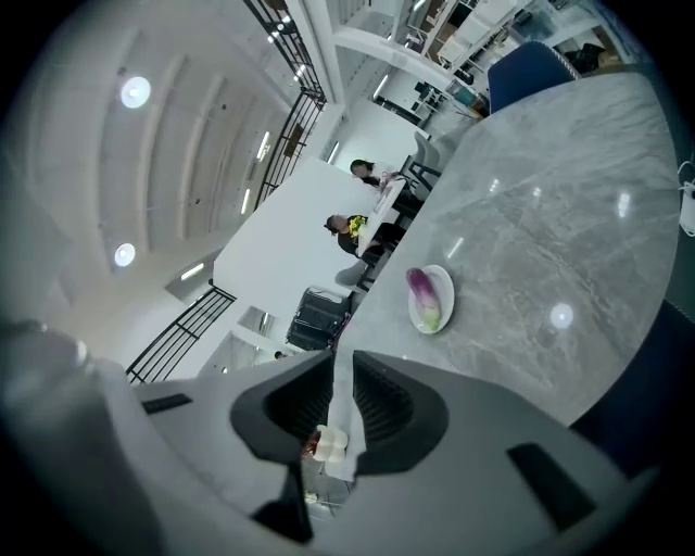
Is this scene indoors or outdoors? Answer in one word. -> Indoors
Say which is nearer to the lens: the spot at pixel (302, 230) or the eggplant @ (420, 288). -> the eggplant @ (420, 288)
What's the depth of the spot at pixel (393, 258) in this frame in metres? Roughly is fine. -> about 0.7 metres
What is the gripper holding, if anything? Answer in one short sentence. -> The gripper isn't holding the vegetable or the plate.
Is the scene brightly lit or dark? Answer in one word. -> Bright
